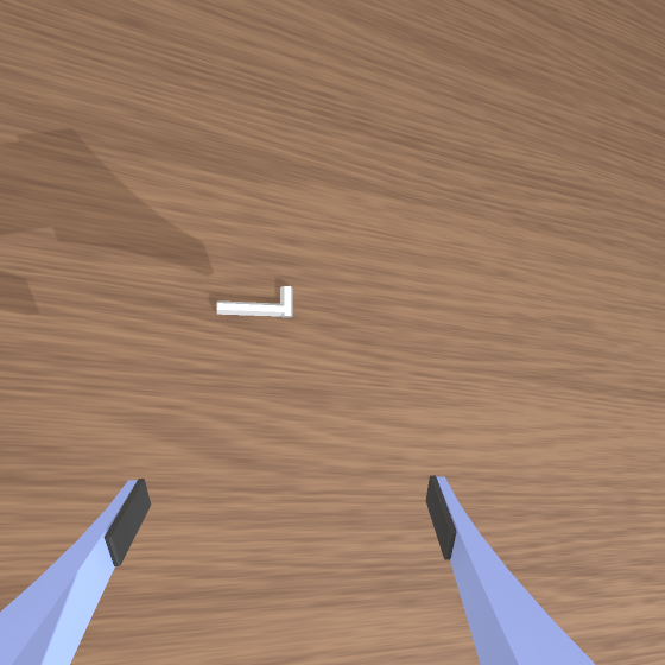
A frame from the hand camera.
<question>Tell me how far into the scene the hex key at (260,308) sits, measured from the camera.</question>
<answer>21.1 centimeters</answer>
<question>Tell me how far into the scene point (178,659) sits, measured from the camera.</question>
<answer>18.3 centimeters</answer>
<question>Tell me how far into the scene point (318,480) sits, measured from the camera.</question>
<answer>21.5 centimeters</answer>
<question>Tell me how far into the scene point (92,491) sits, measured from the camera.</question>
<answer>18.2 centimeters</answer>
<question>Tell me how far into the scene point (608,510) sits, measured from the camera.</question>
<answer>27.4 centimeters</answer>
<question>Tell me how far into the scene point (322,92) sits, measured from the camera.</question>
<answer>24.9 centimeters</answer>
